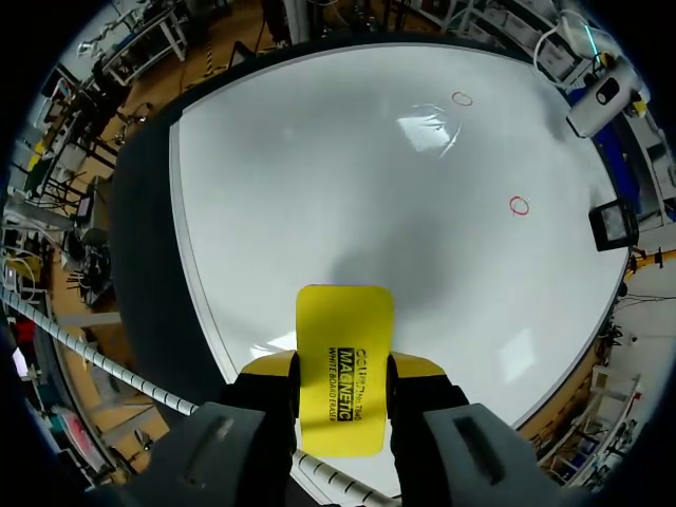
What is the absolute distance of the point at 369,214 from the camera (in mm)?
189

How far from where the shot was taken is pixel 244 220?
0.188 meters

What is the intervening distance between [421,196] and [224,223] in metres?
0.187

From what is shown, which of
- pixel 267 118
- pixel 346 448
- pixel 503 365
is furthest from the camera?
pixel 267 118

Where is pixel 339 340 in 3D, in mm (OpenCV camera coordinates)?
(-2, 38, 98)

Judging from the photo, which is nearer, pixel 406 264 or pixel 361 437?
pixel 361 437

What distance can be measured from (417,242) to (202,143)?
0.865 ft

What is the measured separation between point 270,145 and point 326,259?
0.432 feet

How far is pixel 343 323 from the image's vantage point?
9.9cm

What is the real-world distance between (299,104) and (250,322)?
0.771 ft

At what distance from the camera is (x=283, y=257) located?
0.184 meters

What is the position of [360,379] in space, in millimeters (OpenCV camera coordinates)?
(8, 57, 94)

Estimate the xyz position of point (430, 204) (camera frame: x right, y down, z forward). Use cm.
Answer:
(8.0, -5.0, 19.1)

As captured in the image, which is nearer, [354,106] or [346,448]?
[346,448]

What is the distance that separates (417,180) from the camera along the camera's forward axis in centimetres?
19.4

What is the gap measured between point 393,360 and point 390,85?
0.952ft

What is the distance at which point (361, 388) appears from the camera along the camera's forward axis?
0.093 metres

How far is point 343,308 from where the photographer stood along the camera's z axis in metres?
0.100

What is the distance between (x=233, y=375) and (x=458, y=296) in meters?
0.222

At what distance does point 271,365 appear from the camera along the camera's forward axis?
8.4cm

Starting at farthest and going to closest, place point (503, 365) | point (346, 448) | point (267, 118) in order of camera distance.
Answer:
point (267, 118) > point (503, 365) > point (346, 448)

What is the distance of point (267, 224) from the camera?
18.8 centimetres

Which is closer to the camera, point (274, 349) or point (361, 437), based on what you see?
point (361, 437)
